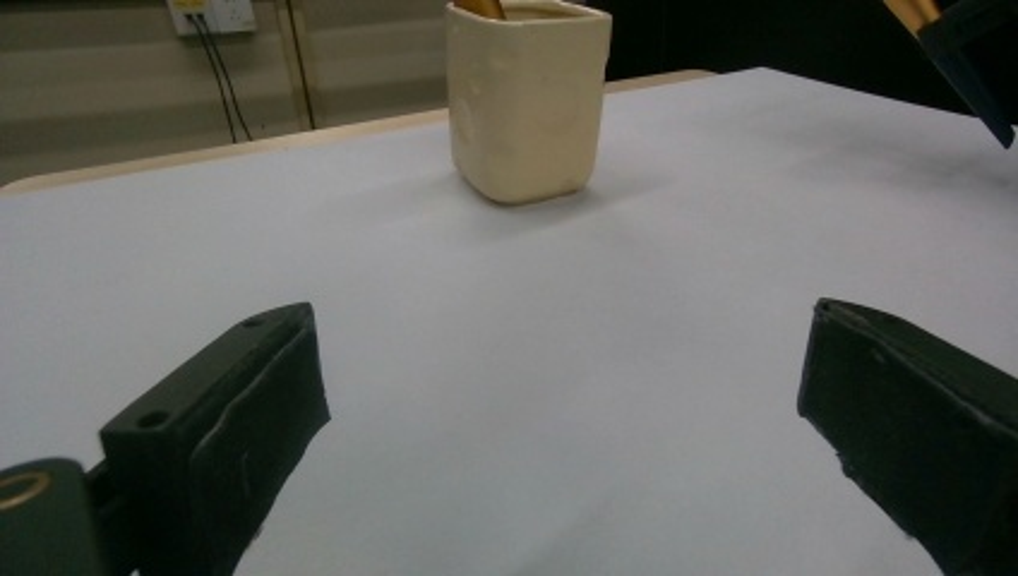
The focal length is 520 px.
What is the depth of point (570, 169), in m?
0.334
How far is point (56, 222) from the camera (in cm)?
30.7
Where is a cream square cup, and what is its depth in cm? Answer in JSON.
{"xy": [529, 58], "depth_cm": 27.9}
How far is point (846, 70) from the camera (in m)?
1.071
